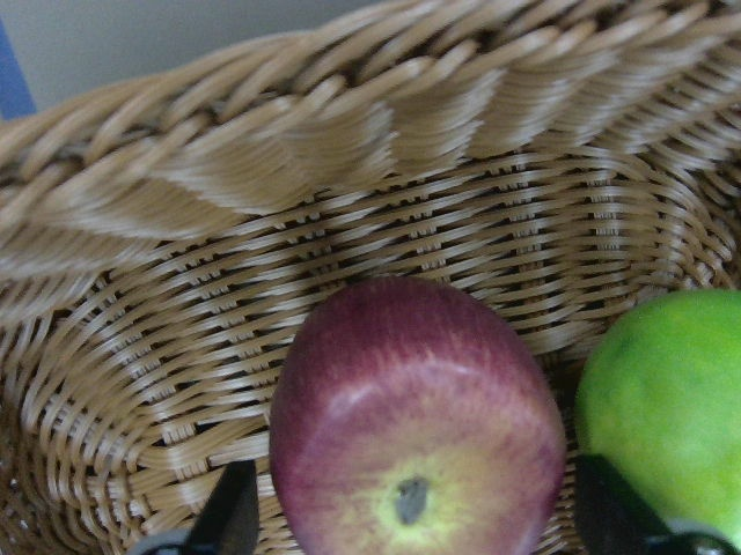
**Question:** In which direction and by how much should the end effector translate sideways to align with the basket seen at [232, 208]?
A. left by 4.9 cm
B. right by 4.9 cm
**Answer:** A.

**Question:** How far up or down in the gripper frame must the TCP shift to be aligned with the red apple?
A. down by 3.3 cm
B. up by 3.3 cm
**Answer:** B.

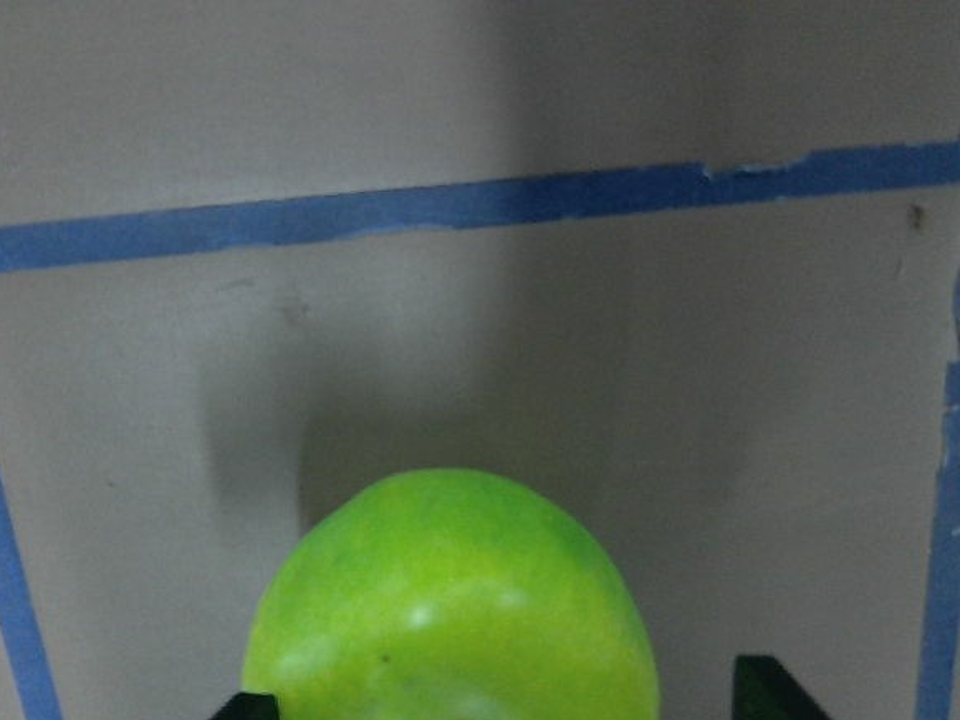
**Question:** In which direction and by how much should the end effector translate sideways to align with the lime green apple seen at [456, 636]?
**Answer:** Left by 0.9 cm

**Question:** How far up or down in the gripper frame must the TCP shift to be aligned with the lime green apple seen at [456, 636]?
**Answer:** Up by 2.0 cm

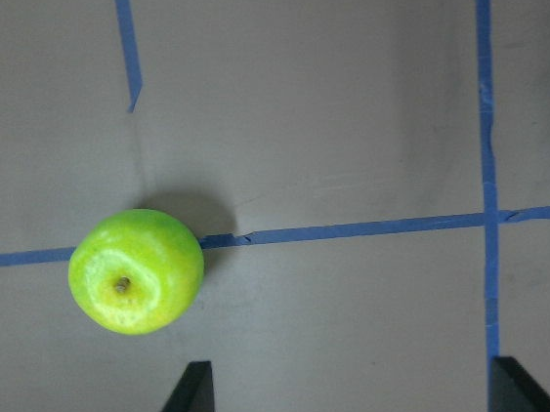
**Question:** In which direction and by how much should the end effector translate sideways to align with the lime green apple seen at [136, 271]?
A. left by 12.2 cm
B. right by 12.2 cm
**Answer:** A.

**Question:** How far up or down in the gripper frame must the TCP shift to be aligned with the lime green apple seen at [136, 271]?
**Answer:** Up by 0.3 cm

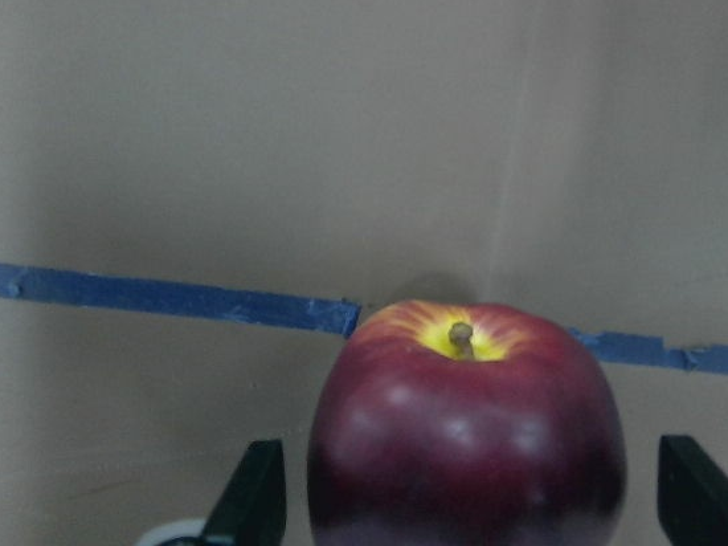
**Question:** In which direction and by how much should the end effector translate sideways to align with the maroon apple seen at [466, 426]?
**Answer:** Left by 0.3 cm

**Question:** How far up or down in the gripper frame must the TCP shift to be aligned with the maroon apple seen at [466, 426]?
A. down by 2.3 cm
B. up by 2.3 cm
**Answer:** B.

